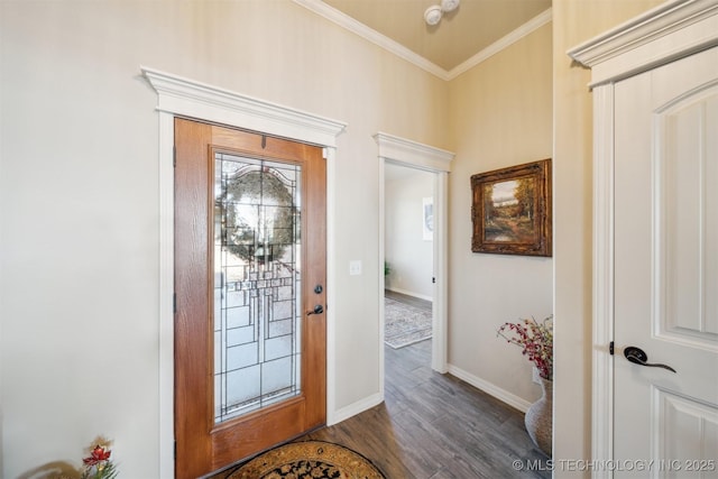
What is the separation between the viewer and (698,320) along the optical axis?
39.8 inches

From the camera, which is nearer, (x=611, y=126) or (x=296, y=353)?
(x=611, y=126)

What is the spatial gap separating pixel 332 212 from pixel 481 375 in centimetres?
213

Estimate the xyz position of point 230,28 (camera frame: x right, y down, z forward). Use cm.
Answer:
(-82, -134, 168)

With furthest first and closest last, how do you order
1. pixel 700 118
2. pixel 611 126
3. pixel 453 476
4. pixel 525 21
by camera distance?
pixel 525 21
pixel 453 476
pixel 611 126
pixel 700 118

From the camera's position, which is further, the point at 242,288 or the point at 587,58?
the point at 242,288

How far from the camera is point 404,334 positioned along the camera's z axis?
13.0ft

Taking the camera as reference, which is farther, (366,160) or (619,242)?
(366,160)

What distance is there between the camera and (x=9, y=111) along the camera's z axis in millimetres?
1180

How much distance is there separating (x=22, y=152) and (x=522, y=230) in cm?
311

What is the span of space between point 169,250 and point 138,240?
0.15 metres

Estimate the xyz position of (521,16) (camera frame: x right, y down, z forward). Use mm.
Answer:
(1294, -1782, 2107)

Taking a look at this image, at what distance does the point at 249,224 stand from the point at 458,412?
7.34 ft

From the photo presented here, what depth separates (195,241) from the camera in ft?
5.11

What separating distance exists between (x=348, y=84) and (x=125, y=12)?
4.56 ft

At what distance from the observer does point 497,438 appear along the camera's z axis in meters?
1.92

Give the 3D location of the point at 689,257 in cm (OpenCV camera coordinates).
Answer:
(129, 7, 103)

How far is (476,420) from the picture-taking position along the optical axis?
2113 mm

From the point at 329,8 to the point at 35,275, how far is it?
2469 millimetres

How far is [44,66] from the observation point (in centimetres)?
123

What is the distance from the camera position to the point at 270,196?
1.82 meters

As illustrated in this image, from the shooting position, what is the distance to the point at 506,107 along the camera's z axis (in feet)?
7.79

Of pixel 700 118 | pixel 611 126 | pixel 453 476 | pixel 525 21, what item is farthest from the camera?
pixel 525 21
